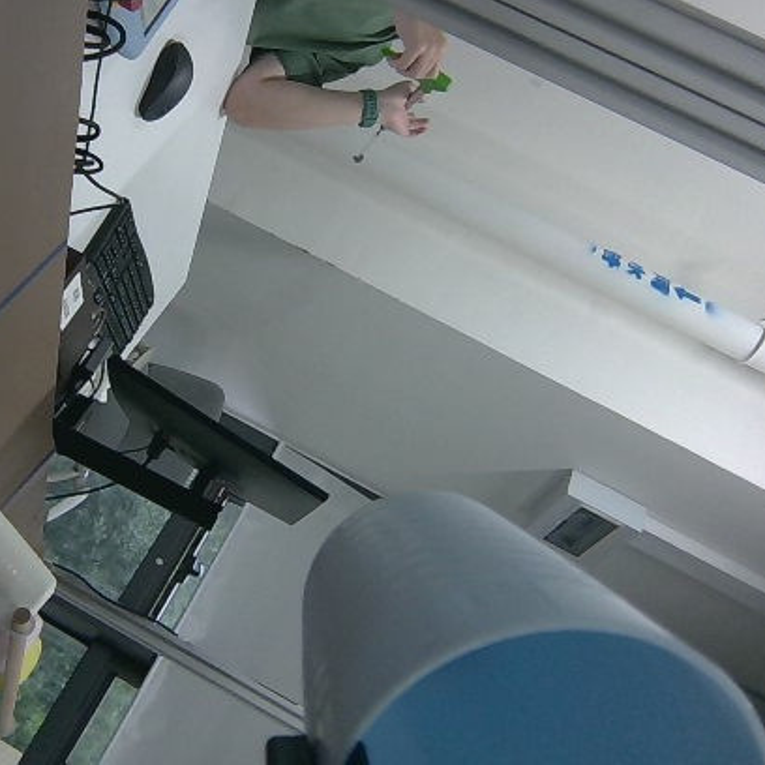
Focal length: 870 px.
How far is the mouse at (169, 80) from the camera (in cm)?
112.5
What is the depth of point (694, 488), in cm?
241.0
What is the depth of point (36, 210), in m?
0.737
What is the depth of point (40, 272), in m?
0.813
